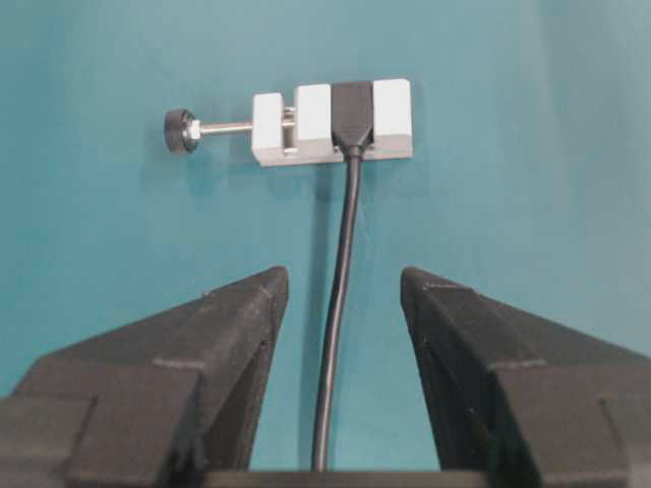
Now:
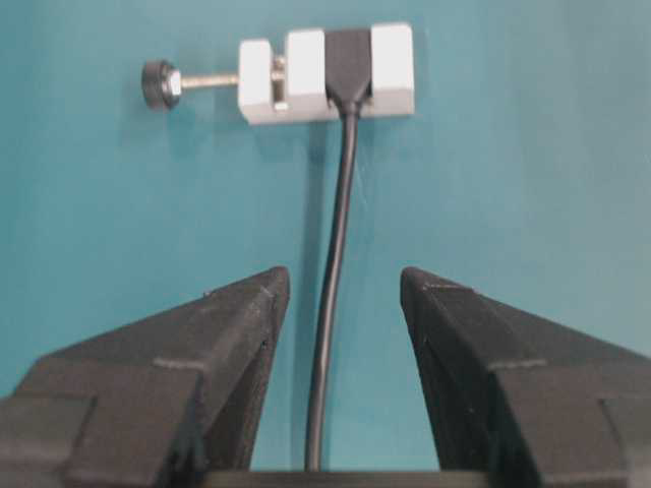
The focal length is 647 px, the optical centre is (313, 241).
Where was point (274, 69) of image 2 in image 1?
[284, 117]
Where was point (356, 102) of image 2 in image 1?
[359, 146]
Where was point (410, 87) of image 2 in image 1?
[409, 133]
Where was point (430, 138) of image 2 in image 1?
[427, 179]
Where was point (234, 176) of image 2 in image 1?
[247, 213]
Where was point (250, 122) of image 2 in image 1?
[262, 164]
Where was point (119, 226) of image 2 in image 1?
[141, 259]
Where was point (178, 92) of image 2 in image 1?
[197, 137]
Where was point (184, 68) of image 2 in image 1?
[202, 117]
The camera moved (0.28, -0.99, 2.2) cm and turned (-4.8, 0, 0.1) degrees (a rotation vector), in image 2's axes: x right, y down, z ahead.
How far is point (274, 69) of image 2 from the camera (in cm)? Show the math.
Match in image 1: (284, 117)
Lens distortion: small
Without the rotation = (284, 117) rotated by (4.8, 0, -0.1) degrees = (283, 60)
Shift in x = 283 − 274 = 9 px, too small to triangulate
Estimated depth ≈ 25.6 cm
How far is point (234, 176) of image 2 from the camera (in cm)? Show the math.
Match in image 1: (247, 213)
Lens distortion: small
Without the rotation = (247, 213) rotated by (4.8, 0, -0.1) degrees = (246, 158)
Shift in y = 158 − 176 = -18 px
Pixels from centre = 158 − 241 = -83 px
Depth = (focal length × move down − pixels from centre × move ahead) ÷ shift = (647 × (-0.99) − (-83) × 2.2) ÷ (-18) = (-640.53 − (-182.6)) ÷ (-18) = -457.93 ÷ (-18) = 25.4 cm
